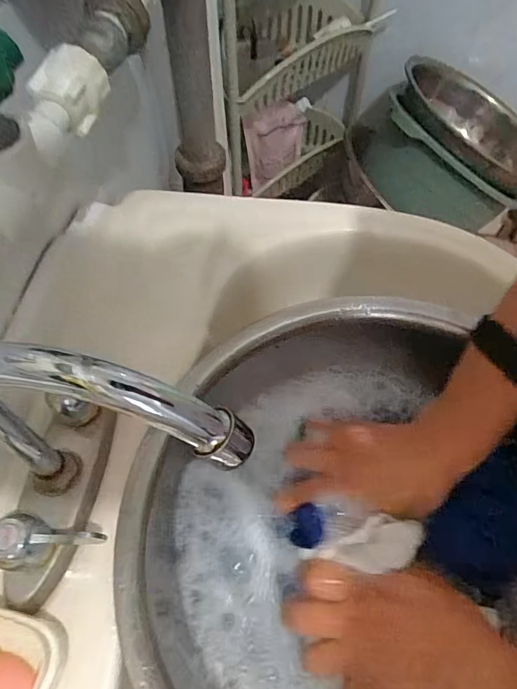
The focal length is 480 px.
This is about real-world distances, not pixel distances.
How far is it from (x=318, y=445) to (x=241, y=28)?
3.092 ft

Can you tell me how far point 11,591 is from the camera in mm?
313

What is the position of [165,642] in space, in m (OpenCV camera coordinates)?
(-0.071, 0.228, 0.365)

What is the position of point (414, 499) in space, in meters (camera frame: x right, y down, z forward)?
(0.123, 0.122, 0.376)

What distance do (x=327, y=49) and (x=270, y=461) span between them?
96.1 cm

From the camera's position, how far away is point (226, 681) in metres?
0.36

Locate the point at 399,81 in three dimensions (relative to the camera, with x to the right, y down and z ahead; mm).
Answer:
(352, -657, 1195)

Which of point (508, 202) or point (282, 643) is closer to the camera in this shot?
point (282, 643)

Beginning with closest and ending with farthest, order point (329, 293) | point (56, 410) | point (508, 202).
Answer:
point (56, 410) < point (329, 293) < point (508, 202)

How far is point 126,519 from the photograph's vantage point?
0.34m

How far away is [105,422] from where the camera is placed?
0.36 metres

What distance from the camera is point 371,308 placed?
42.8 centimetres

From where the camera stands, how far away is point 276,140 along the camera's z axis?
3.787 ft

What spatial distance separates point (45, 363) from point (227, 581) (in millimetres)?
275

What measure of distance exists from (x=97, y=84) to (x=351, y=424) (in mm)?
331

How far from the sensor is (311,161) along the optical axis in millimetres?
1245

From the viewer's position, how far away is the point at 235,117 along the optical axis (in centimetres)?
102.3

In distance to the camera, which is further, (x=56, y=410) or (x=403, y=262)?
(x=403, y=262)

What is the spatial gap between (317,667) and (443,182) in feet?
2.95

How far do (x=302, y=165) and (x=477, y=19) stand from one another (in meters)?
0.50

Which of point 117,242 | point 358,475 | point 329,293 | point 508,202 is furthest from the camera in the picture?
point 508,202

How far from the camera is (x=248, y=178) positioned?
1.21m
